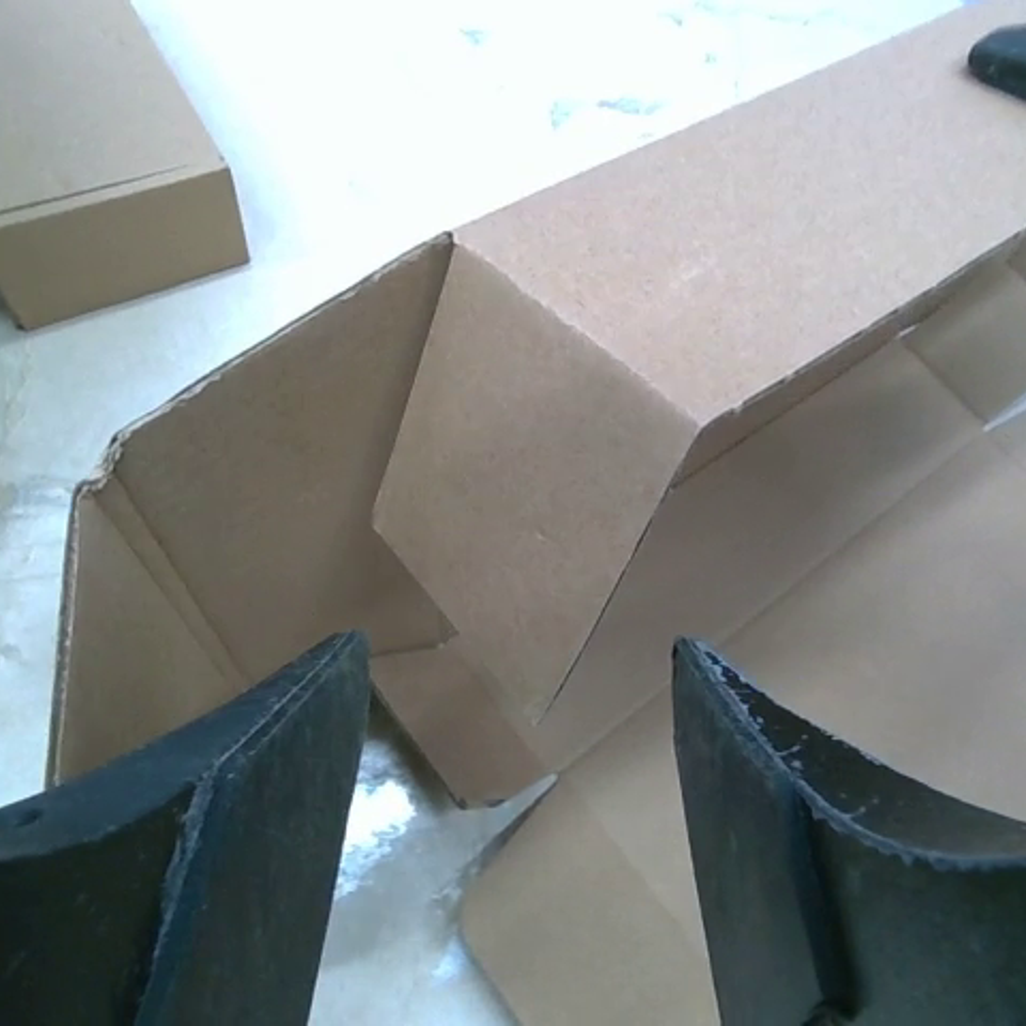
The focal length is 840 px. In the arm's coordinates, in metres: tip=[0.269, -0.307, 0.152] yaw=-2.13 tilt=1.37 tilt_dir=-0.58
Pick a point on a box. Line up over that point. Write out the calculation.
Box: at (695, 394)
Spot straight below the gripper: (518, 661)
Error right in the picture ≈ 0.019 m
Error up in the picture ≈ 0.020 m
Picture right, in the arm's axes = (cos(yaw), sin(yaw)) = (cos(-2.13), sin(-2.13)) = (-0.531, -0.848)
Picture up, in the arm's axes = (-sin(yaw), cos(yaw)) = (0.848, -0.531)
Move = error right · picture right + error up · picture up = 0.019 · (-0.531, -0.848) + 0.020 · (0.848, -0.531) = (0.007, -0.027) m
Goal = tip + move = (0.269, -0.307) + (0.007, -0.027) = (0.276, -0.334) m
Length of the move = √(0.007² + (-0.027)²) = 0.028 m
Already lined up (within 0.02 m)? 0.028 ≥ 0.02, so no
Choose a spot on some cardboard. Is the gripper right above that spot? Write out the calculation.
Cardboard: at (78, 169)
Spot straight below the gripper: (518, 661)
Error right in the picture ≈ -0.156 m
Error up in the picture ≈ 0.203 m
Picture right, in the arm's axes = (cos(yaw), sin(yaw)) = (cos(-2.13), sin(-2.13)) = (-0.531, -0.848)
Picture up, in the arm's axes = (-sin(yaw), cos(yaw)) = (0.848, -0.531)
Move = error right · picture right + error up · picture up = -0.156 · (-0.531, -0.848) + 0.203 · (0.848, -0.531) = (0.255, 0.024) m
Goal = tip + move = (0.269, -0.307) + (0.255, 0.024) = (0.524, -0.283) m
Length of the move = √(0.255² + 0.024²) = 0.256 m
Lined up (within 0.02 m)? 0.256 ≥ 0.02, so no
